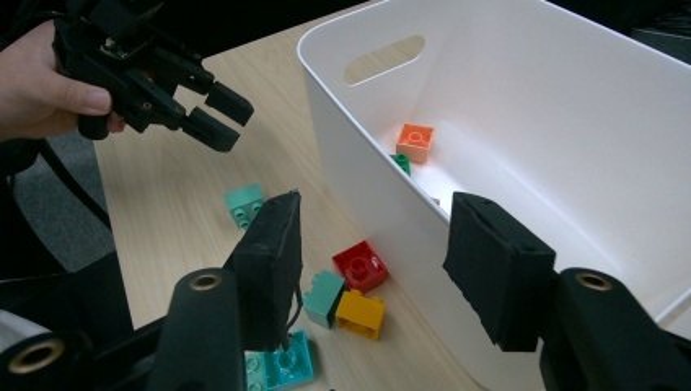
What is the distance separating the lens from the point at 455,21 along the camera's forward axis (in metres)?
0.31

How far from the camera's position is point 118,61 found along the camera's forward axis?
0.24m

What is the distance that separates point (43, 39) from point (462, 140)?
1.177 ft

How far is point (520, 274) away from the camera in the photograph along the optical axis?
70mm

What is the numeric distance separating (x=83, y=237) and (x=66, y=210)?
0.464 ft

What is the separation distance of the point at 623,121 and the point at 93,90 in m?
0.36

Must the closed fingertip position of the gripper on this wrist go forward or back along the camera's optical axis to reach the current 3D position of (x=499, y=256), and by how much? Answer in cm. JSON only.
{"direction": "back", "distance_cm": 3.9}

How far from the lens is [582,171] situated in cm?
28.2

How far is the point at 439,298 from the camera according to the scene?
21.0 centimetres

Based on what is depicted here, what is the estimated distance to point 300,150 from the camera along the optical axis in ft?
1.26

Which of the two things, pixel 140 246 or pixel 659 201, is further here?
pixel 140 246

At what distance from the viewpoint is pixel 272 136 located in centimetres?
40.0

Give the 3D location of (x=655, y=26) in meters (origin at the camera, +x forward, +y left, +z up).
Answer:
(1.519, -1.341, 0.725)

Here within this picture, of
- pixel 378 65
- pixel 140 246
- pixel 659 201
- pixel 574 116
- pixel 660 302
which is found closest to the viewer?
pixel 660 302

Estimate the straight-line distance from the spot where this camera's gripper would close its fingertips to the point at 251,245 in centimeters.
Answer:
4.9

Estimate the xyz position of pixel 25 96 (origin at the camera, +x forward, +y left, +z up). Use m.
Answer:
(0.240, 0.218, 0.067)

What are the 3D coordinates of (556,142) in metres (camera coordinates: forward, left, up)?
(0.293, -0.176, 0.044)

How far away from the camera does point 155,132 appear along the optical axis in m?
0.41

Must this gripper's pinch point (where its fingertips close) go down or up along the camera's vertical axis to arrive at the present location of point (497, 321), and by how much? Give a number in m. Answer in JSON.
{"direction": "down", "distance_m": 0.020}

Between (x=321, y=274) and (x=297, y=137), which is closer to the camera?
(x=321, y=274)

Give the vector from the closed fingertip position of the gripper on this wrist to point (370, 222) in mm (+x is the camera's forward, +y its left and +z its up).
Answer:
(146, -10, -13)

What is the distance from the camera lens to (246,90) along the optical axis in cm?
45.3

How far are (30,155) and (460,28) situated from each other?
1.392 ft

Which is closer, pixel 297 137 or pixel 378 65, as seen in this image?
pixel 297 137

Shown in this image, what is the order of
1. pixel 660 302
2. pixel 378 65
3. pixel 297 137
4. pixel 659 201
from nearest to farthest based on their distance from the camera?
pixel 660 302
pixel 659 201
pixel 297 137
pixel 378 65

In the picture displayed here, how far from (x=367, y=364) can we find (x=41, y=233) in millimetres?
1269

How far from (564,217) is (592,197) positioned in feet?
0.10
